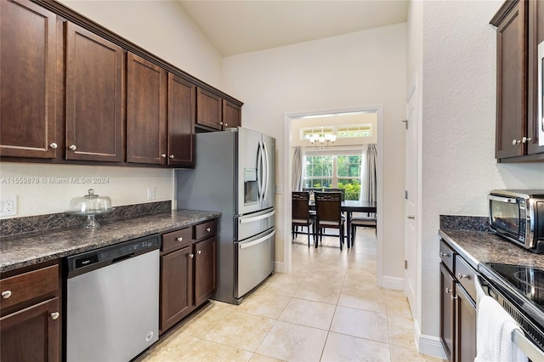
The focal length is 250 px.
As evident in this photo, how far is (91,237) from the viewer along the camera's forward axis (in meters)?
1.57

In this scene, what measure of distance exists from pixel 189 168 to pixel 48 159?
4.22 ft

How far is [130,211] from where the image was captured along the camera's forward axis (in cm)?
238

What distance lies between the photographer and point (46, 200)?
1779 mm

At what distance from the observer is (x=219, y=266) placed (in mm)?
2660

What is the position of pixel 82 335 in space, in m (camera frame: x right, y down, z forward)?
(-1.05, 0.85, 1.41)

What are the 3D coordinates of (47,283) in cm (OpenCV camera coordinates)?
(-110, 50, 125)

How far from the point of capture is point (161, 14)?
2.73 metres

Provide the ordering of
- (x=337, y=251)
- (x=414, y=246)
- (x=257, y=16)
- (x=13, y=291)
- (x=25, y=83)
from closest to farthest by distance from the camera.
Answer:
(x=13, y=291)
(x=25, y=83)
(x=414, y=246)
(x=257, y=16)
(x=337, y=251)

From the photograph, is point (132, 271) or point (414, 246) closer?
point (132, 271)

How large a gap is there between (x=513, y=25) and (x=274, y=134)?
2.47 m

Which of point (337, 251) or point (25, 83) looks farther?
point (337, 251)

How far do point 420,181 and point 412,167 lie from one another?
1.84ft

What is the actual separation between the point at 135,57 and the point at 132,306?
1.90m

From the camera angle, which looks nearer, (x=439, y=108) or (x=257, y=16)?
(x=439, y=108)

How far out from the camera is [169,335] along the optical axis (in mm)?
2082

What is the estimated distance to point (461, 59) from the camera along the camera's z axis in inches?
69.4

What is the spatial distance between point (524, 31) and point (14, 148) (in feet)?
9.46

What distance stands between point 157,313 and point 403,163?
2858mm

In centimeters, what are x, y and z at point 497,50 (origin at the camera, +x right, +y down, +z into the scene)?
(150, -87, 169)

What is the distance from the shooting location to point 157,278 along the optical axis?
1902 millimetres

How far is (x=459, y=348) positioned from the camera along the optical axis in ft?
4.63

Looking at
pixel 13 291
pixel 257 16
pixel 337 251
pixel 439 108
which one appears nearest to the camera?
pixel 13 291
